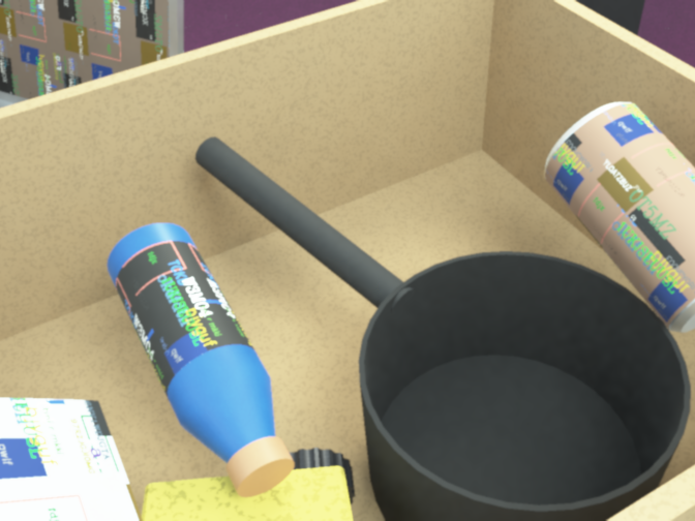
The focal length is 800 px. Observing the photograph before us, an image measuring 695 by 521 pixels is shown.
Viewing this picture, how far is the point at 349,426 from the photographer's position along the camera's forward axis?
50.5cm

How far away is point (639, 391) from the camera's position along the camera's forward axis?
464mm

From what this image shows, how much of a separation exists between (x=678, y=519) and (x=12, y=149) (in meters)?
0.418

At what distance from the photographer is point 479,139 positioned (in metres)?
0.700

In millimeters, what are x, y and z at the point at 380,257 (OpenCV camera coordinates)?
(25, -2, 615)

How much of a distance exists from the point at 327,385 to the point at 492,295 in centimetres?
12.5

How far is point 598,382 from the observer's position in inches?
19.81

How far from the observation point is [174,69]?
0.513 m

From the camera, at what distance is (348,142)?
24.60 inches

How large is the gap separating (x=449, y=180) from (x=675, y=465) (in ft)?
0.992

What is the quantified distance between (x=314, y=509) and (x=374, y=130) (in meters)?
0.336

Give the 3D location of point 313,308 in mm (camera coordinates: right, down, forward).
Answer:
(-24, 35, 580)

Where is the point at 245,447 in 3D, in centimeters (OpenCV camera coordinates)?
(-4.8, 8.8, 37.5)

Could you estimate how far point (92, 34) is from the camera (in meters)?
0.706

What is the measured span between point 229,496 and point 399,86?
35.2 cm

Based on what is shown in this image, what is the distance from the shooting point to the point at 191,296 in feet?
1.369

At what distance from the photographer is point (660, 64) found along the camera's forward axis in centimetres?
48.8
